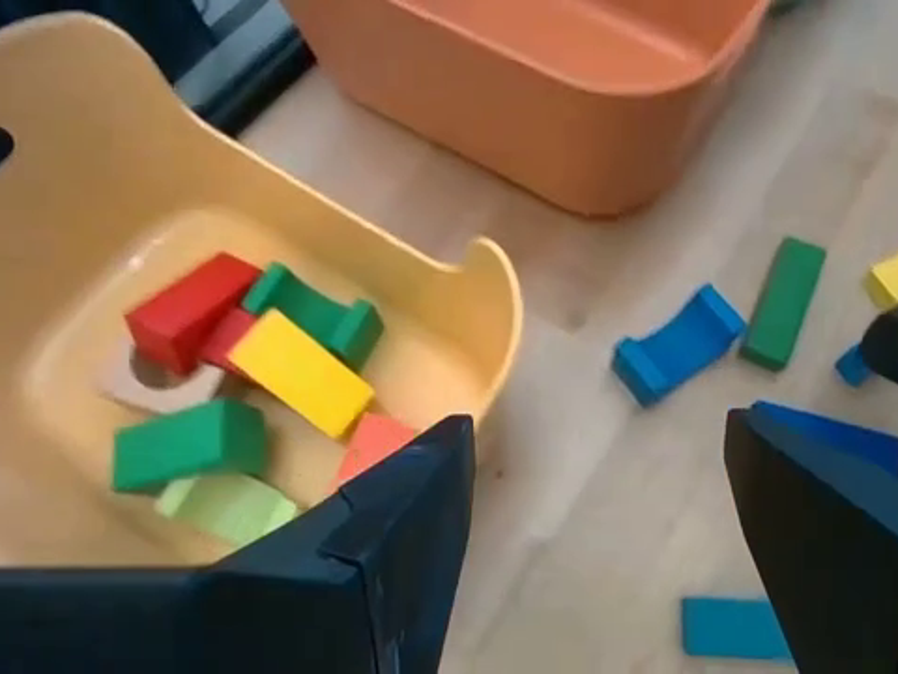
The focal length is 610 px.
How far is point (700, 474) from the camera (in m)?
0.299
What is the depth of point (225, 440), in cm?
26.8
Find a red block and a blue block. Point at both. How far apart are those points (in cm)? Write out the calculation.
Red block: at (173, 321), depth ≈ 28.2 cm
Blue block: at (665, 358), depth ≈ 31.1 cm
Offset across the image ≈ 23.7 cm
Depth offset = 31.1 - 28.2 = 2.9 cm
Straight-line distance = √(offset across the image² + depth offset²) = √(23.7² + 2.9²) = 23.9 cm
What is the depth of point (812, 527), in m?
0.078
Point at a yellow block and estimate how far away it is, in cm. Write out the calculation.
Pixel: (277, 354)
Opposite edges: (249, 331), (354, 418)
Apparent size = √((354 - 249)² + (418 - 331)²) = 136 px
Actual size ≈ 6.1 cm
Distance = focal length × actual size / apparent size = 610 × 6.1 / 136 = 27.4 cm
